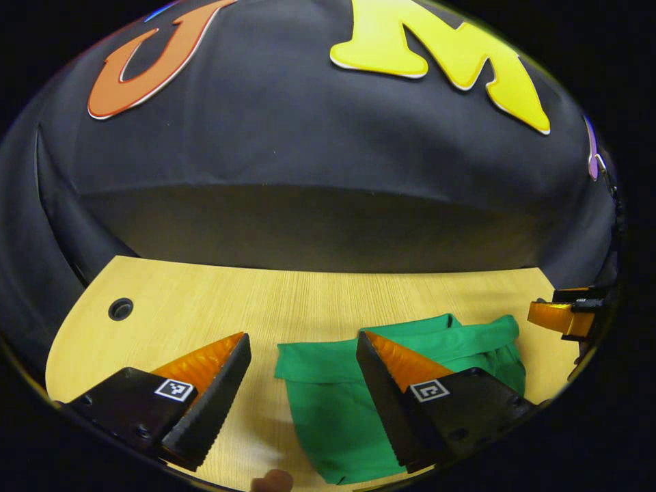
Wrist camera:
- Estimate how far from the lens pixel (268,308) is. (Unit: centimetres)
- ~31.4 centimetres
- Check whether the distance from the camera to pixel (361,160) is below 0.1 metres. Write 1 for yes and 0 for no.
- 0
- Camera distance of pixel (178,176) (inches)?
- ~9.2 inches
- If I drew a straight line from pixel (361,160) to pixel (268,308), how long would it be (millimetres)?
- ~270 millimetres
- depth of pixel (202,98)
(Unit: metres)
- ~0.172 metres
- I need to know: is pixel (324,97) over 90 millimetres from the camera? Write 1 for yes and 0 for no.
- 1
